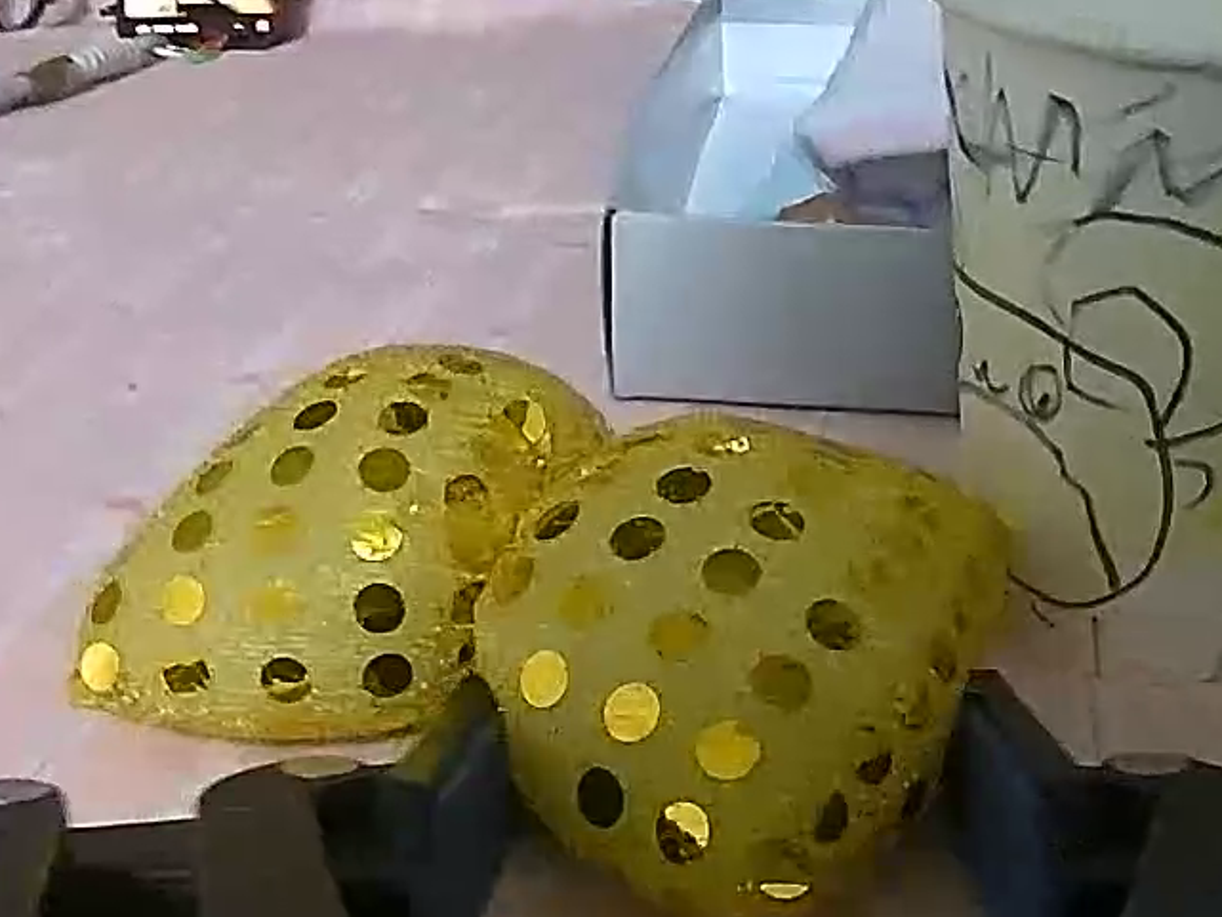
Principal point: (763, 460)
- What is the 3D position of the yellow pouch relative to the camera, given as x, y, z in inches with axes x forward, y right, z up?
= (5.0, 0.0, -1.1)
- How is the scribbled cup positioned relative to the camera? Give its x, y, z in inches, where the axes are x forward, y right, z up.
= (6.2, 2.0, 0.2)
